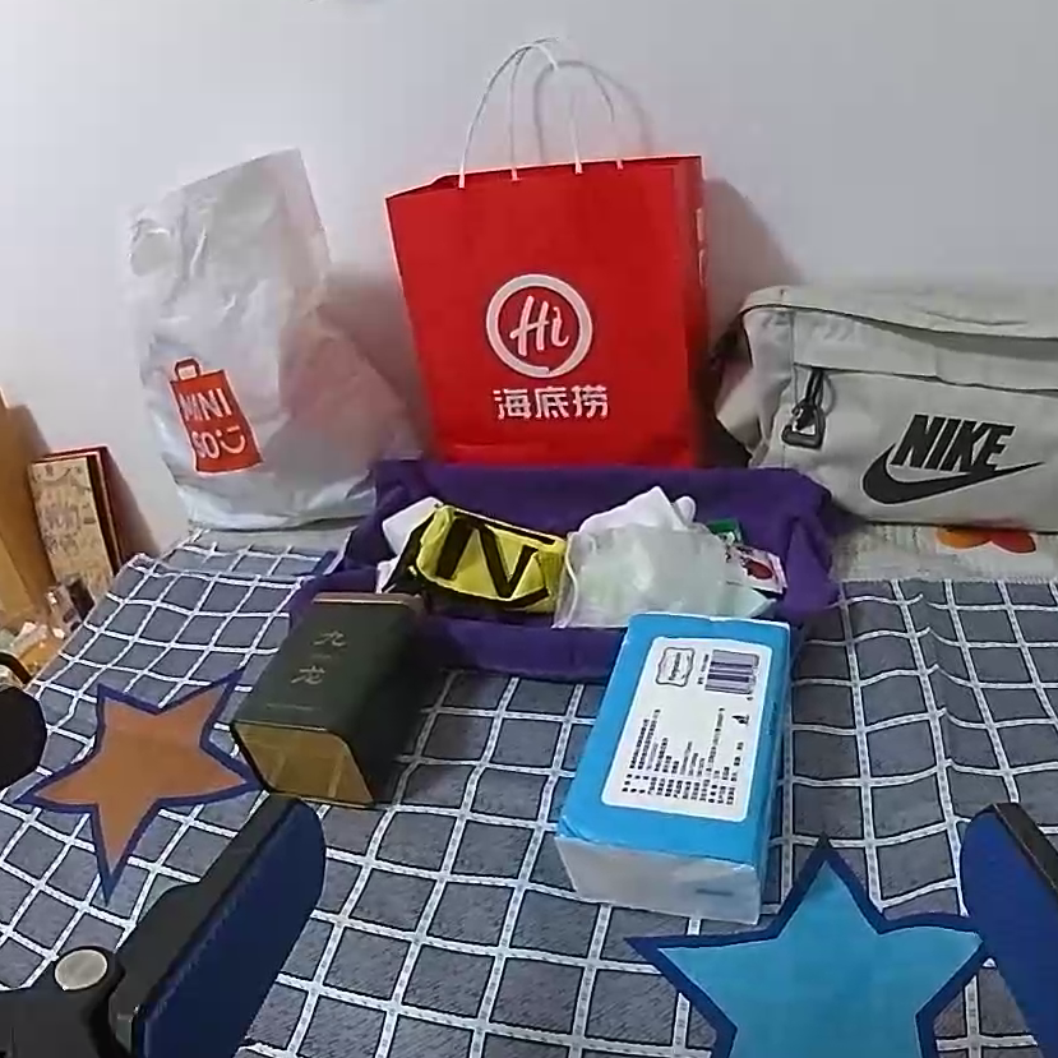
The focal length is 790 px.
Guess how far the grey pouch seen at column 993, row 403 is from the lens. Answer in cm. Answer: 54.1cm
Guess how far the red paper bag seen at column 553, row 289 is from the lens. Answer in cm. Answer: 56.0cm
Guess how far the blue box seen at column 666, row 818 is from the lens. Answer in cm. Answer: 32.8cm
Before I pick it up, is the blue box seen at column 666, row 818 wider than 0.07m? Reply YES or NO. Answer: YES
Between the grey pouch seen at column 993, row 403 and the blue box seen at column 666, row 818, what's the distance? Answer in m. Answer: 0.407m
